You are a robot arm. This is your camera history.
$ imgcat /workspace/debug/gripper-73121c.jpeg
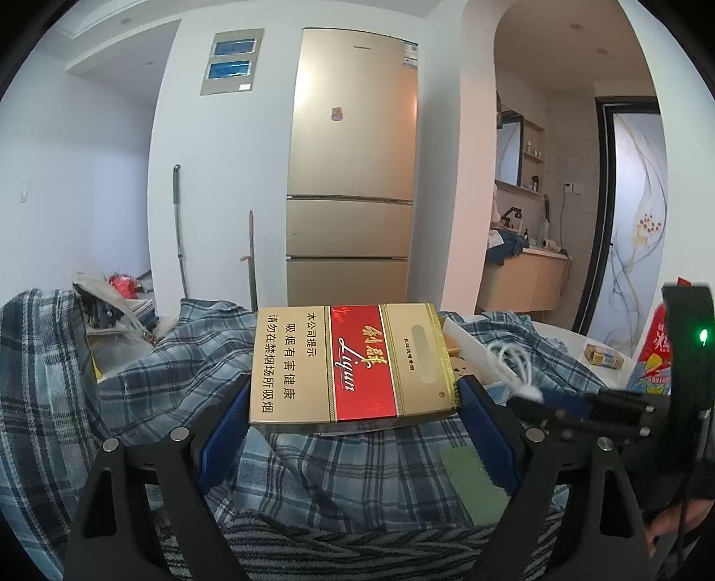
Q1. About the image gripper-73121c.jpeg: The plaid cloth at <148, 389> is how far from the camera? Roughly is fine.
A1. 21 cm or so.

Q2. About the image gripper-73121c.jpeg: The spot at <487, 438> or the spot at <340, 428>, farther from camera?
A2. My answer is the spot at <340, 428>.

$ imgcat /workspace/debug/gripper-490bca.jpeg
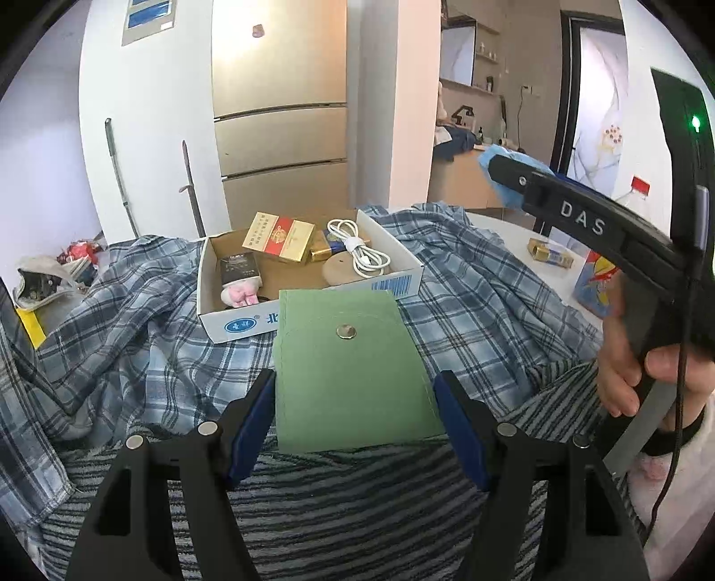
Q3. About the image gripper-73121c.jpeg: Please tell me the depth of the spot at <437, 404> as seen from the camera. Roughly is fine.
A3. Roughly 10 cm.

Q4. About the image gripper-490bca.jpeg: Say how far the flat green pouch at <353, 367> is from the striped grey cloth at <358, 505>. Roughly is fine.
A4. Estimated: 9 cm.

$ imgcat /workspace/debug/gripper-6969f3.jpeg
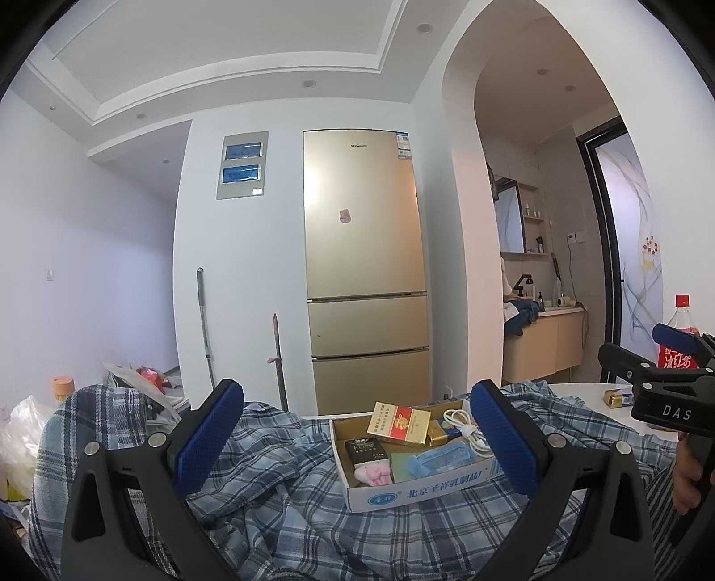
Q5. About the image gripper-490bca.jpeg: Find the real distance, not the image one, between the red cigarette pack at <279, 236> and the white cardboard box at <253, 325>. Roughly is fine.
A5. Close to 15 cm.

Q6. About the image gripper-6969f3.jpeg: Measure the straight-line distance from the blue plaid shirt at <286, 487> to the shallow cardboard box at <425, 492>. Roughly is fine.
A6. It's about 16 cm.

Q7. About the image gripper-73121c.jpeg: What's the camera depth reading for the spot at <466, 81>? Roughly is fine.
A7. 100 cm or so.

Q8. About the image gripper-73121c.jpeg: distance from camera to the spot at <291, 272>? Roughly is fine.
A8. Estimated at 112 cm.

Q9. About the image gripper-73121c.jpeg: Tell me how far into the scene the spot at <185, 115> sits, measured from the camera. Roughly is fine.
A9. Estimated at 113 cm.

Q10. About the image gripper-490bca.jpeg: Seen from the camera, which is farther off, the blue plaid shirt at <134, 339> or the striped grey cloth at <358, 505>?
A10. It's the blue plaid shirt.

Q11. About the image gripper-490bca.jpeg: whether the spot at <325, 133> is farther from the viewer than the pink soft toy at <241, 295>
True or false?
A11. True.

